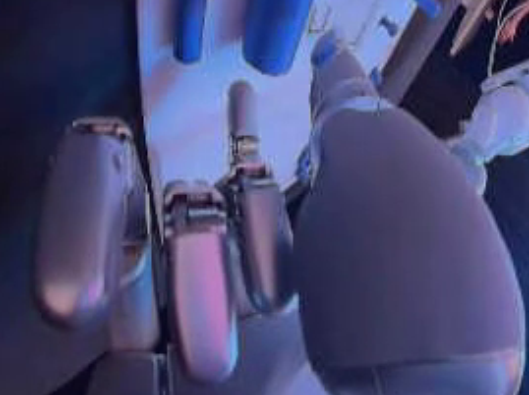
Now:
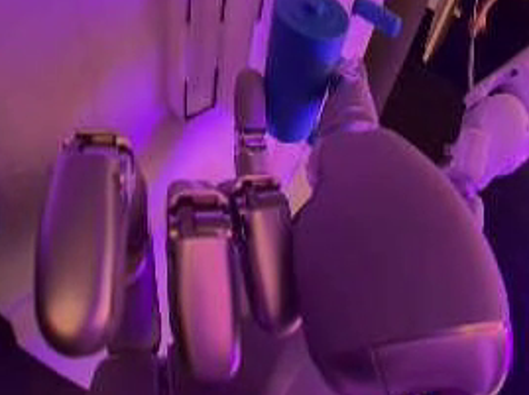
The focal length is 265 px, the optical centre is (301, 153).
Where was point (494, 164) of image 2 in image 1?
[499, 142]
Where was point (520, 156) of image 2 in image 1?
[523, 142]
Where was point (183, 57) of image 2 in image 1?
out of view
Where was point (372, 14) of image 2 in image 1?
out of view
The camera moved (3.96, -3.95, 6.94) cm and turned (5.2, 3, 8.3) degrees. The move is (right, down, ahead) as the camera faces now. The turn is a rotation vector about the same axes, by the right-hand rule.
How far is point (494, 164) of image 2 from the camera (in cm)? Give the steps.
Match in image 1: (499, 142)
Lens distortion: too large to triangulate
Estimated depth ≈ 27.8 cm
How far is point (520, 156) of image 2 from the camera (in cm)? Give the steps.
Match in image 1: (523, 142)
Lens distortion: too large to triangulate
Estimated depth ≈ 27.6 cm
